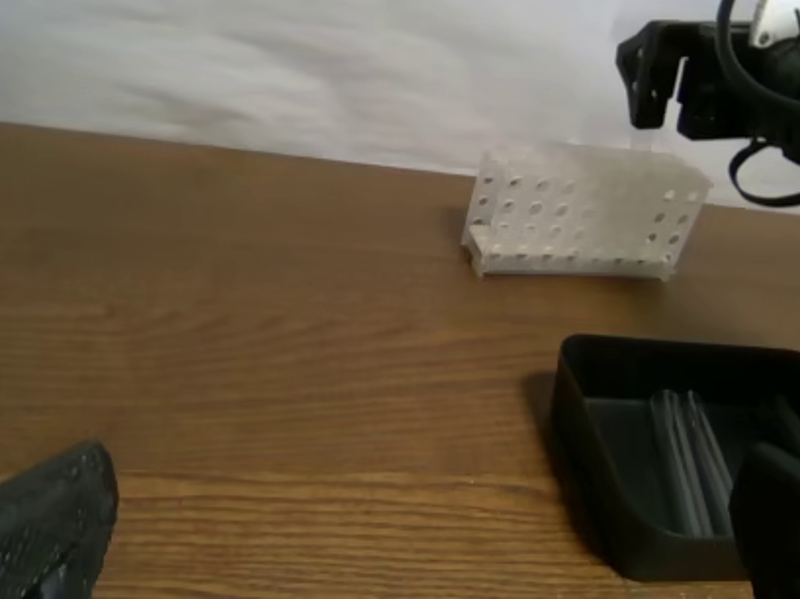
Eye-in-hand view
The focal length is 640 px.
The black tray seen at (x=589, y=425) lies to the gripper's right.
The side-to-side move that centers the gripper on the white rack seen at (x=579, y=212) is ten centimetres to the right.
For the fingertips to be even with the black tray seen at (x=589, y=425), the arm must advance eighteen centimetres.
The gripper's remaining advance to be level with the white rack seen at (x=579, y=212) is thirty-nine centimetres.
